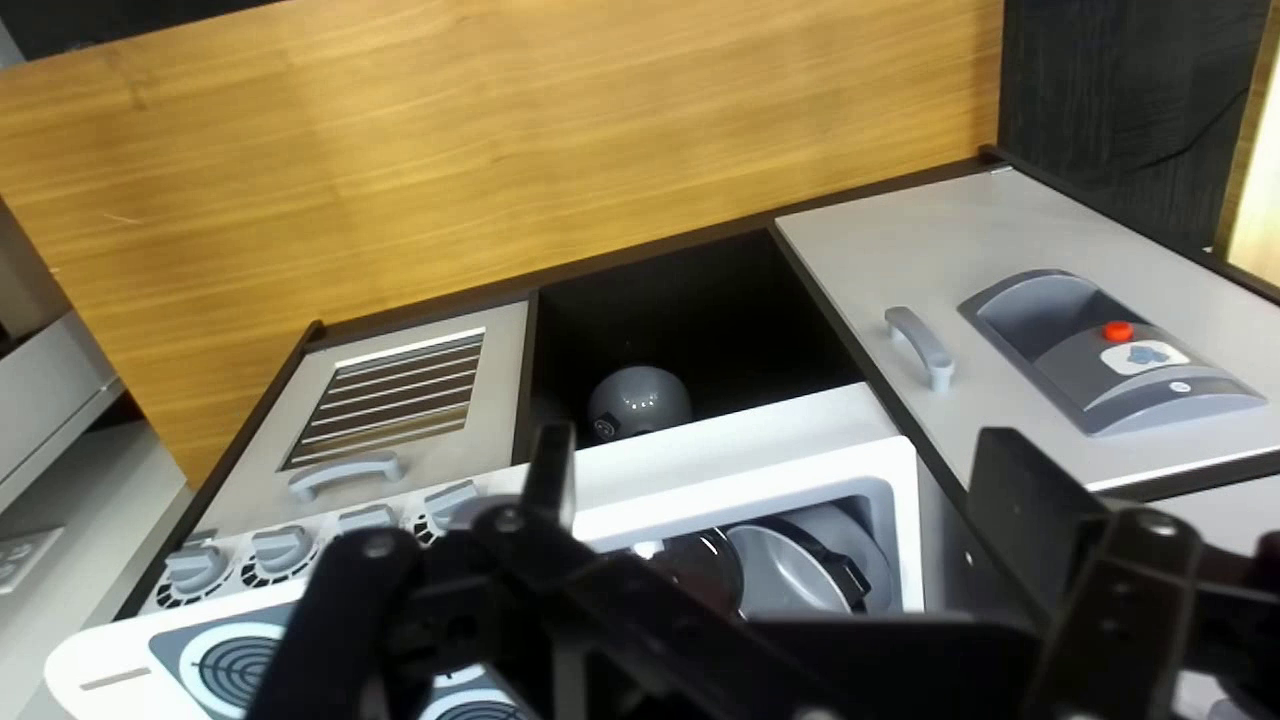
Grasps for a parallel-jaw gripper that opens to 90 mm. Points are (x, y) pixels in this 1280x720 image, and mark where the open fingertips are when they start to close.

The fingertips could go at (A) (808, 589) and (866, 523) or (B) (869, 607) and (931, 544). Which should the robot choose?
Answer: A

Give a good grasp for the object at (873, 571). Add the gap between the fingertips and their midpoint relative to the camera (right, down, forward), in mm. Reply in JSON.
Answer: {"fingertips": [[818, 594], [878, 528]], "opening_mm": 67, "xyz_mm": [141, 135, 497]}

